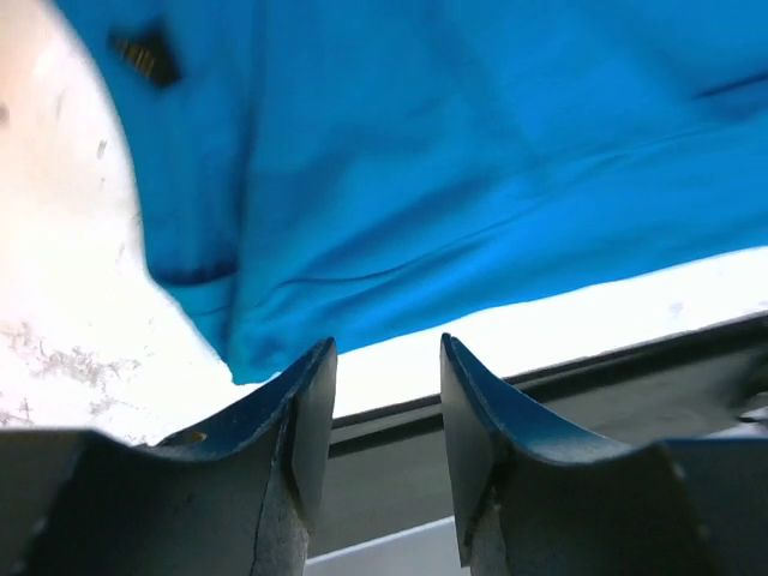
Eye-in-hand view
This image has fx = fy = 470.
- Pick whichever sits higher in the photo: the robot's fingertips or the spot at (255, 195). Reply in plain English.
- The spot at (255, 195) is higher in the photo.
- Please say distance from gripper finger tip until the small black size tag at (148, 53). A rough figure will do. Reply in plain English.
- The distance from the fingertips to the small black size tag at (148, 53) is 5 inches.
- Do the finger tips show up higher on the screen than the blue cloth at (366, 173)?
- No.
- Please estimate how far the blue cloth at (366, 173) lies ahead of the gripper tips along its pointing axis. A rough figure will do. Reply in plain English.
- To be level with the blue cloth at (366, 173), the gripper must still advance 3 inches.
